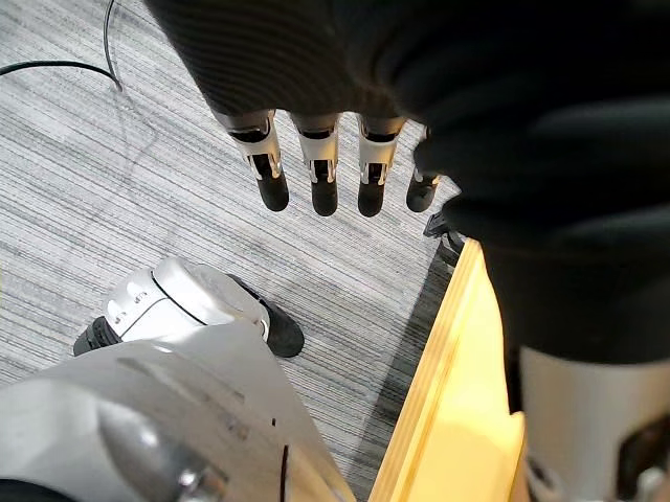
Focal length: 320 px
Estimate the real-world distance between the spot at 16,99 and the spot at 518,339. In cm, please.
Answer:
71.7
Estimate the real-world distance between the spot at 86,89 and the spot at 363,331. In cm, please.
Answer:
61.4
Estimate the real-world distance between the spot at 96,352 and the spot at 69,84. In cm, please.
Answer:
60.9
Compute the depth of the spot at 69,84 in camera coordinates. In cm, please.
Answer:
48.7
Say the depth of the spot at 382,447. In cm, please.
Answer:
58.4
